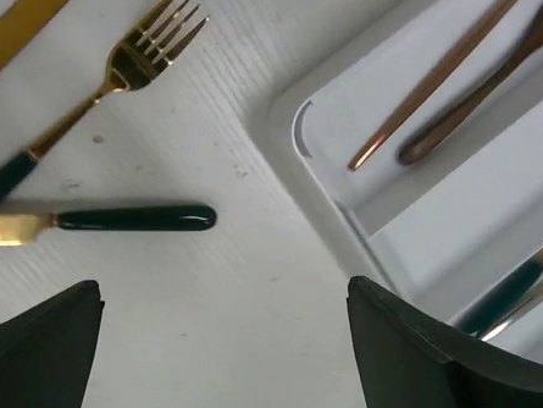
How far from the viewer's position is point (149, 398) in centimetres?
28.5

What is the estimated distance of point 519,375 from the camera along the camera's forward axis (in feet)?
0.243

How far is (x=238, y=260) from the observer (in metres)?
0.278

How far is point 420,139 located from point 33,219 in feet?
0.696

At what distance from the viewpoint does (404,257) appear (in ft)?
1.002

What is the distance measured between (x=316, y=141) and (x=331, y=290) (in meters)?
0.095

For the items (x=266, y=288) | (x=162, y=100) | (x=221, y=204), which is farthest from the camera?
(x=266, y=288)

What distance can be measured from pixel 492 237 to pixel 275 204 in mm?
150

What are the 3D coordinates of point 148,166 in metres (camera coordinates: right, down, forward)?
(-0.065, -0.019, 0.250)

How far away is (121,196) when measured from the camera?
25.0 cm

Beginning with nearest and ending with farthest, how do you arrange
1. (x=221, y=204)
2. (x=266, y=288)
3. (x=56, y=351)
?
(x=56, y=351) < (x=221, y=204) < (x=266, y=288)

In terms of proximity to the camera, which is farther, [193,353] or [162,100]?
[193,353]

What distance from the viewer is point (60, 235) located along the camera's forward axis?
0.246 meters

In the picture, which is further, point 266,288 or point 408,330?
point 266,288

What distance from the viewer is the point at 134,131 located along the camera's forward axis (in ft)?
0.800

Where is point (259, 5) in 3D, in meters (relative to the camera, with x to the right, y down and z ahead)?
(-0.007, -0.099, 0.246)

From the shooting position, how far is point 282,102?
0.250m

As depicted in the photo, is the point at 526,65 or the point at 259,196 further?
the point at 526,65

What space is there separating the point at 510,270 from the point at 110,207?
25.9 cm

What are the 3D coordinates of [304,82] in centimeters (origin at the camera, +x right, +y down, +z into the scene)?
(1.6, -6.2, 25.1)

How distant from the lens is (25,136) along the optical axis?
22.9cm

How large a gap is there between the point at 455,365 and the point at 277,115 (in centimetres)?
18.2
